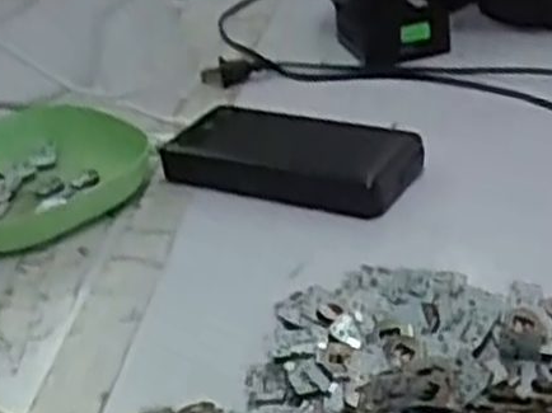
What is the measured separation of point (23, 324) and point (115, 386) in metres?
0.081

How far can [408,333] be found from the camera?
43.9cm

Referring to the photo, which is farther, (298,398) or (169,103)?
(169,103)

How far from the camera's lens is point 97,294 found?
54.7 cm

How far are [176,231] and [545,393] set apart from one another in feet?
0.863

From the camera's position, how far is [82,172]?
0.658 metres

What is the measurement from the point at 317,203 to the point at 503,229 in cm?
26.0

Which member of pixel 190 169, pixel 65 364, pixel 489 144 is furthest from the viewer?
pixel 489 144

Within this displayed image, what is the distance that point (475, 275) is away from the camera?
849mm

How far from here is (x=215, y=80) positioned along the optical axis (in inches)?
30.43

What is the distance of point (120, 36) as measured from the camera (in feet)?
2.931

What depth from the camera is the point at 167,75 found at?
790 mm

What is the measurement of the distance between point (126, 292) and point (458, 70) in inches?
13.19

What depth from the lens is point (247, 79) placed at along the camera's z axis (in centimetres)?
78.6

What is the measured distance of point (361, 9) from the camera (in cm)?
78.3

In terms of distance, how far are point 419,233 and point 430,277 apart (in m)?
0.386

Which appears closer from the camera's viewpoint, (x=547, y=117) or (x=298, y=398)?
(x=298, y=398)

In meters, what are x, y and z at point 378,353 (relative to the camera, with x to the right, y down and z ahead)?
(0.045, 0.065, 0.432)

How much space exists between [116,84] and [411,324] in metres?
0.430

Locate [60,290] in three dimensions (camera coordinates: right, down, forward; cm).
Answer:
(-11.7, 4.6, 55.3)

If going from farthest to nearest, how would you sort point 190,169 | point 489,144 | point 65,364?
point 489,144
point 190,169
point 65,364

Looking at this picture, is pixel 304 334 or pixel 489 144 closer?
pixel 304 334

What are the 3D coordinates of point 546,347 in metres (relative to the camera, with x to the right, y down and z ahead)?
(0.121, 0.063, 0.434)
